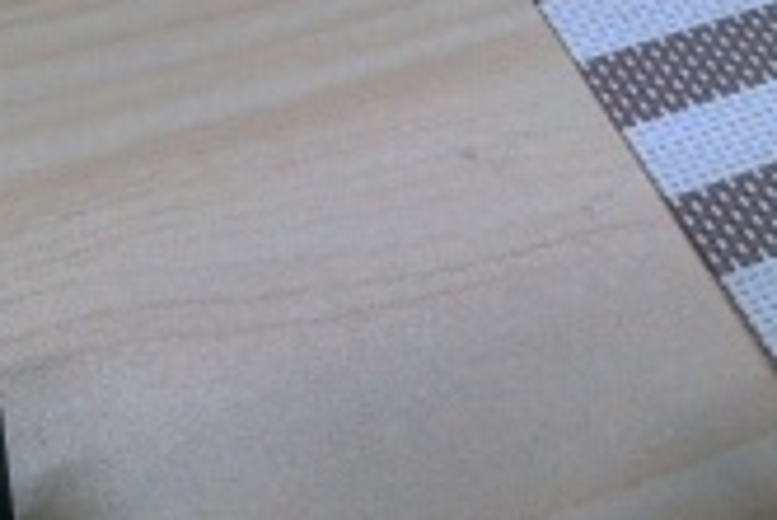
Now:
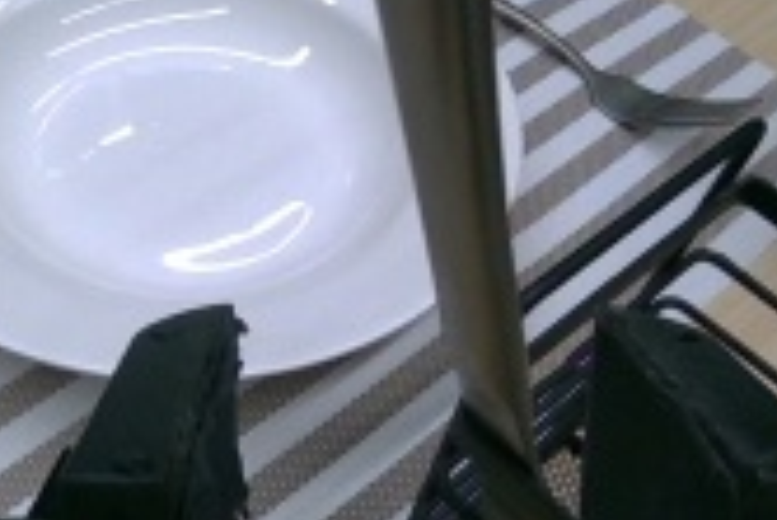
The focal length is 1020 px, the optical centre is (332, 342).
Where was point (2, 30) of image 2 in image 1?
out of view
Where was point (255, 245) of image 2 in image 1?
out of view
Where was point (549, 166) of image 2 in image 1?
out of view
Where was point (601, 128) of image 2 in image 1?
out of view
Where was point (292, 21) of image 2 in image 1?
out of view
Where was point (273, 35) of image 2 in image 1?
out of view
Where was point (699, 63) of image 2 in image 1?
out of view
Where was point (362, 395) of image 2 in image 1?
out of view
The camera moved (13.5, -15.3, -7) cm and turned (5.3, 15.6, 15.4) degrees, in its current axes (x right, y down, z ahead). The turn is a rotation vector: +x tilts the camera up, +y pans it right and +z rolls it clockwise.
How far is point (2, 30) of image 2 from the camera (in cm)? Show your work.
Same point in image 1: out of view, so can't triangulate
Depth by eye ≈ 34.0 cm
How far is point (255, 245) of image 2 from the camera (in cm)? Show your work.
Same point in image 1: out of view, so can't triangulate
Depth by eye ≈ 32.1 cm
